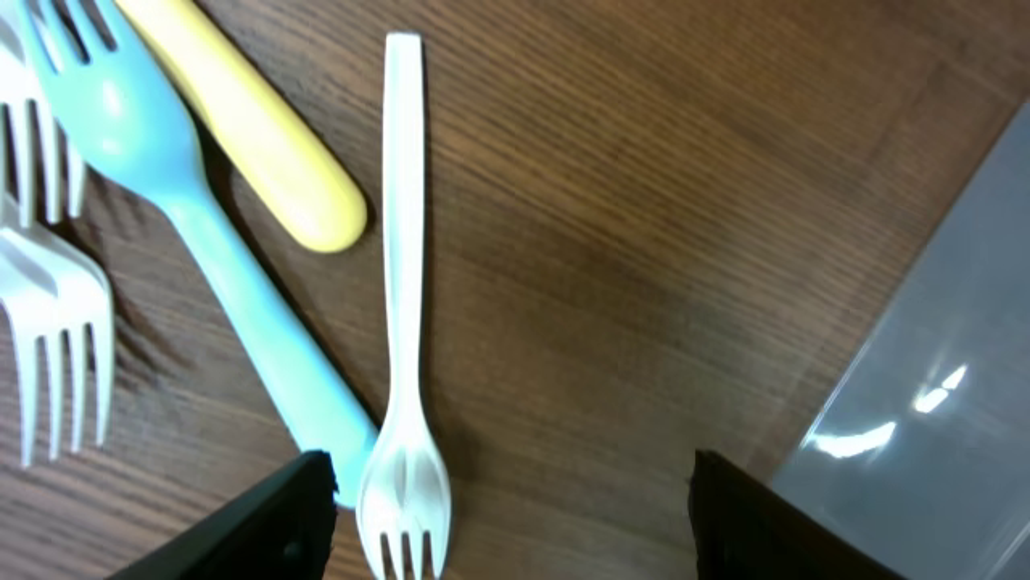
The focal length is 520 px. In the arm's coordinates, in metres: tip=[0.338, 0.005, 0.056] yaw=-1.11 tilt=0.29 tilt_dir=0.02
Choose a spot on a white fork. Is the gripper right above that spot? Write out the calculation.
White fork: at (406, 485)
Going straight down, the gripper lands at: (485, 361)
Error right in the picture: about -0.024 m
Error up in the picture: about -0.032 m
Picture right, in the arm's axes = (cos(yaw), sin(yaw)) = (cos(-1.11), sin(-1.11)) = (0.445, -0.896)
Picture up, in the arm's axes = (-sin(yaw), cos(yaw)) = (0.896, 0.445)
Move = error right * picture right + error up * picture up = -0.024 * (0.445, -0.896) + (-0.032) * (0.896, 0.445) = (-0.039, 0.007) m
New position = tip + move = (0.338, 0.005) + (-0.039, 0.007) = (0.299, 0.012) m
Distance to move = sqrt((-0.039)^2 + 0.007^2) = 0.040 m
Lined up (within 0.02 m)? 0.040 >= 0.02, so no
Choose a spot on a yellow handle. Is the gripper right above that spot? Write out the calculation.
Yellow handle: at (292, 169)
Going straight down, the gripper lands at: (485, 361)
Error right in the picture: about -0.051 m
Error up in the picture: about 0.055 m
Picture right, in the arm's axes = (cos(yaw), sin(yaw)) = (cos(-1.11), sin(-1.11)) = (0.445, -0.896)
Picture up, in the arm's axes = (-sin(yaw), cos(yaw)) = (0.896, 0.445)
Move = error right * picture right + error up * picture up = -0.051 * (0.445, -0.896) + 0.055 * (0.896, 0.445) = (0.027, 0.070) m
New position = tip + move = (0.338, 0.005) + (0.027, 0.070) = (0.365, 0.075) m
Distance to move = sqrt(0.027^2 + 0.070^2) = 0.075 m
Lined up (within 0.02 m)? 0.075 >= 0.02, so no
